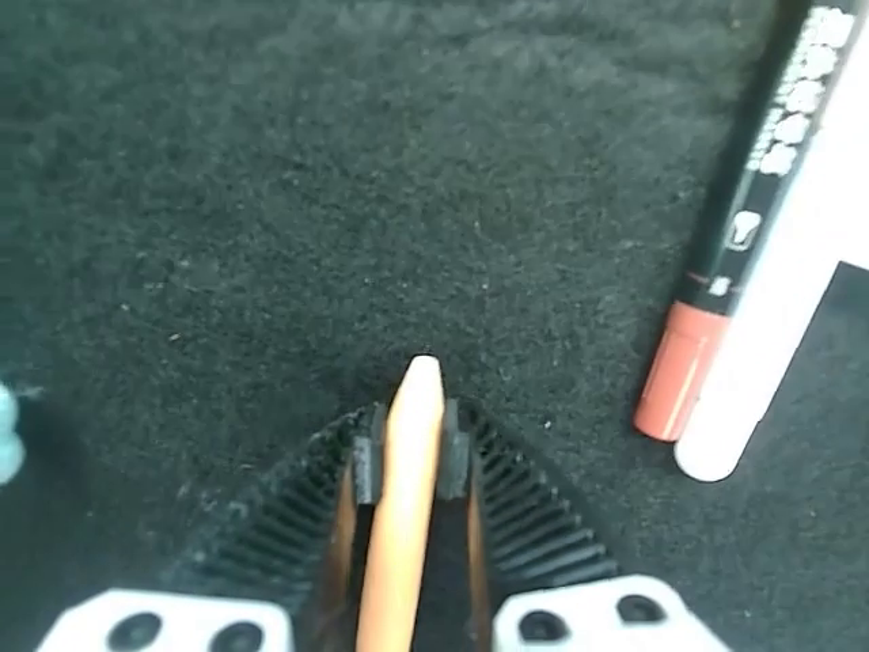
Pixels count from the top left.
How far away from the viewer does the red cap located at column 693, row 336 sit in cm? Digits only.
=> 13.0
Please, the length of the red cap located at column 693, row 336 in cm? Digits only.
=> 3.0
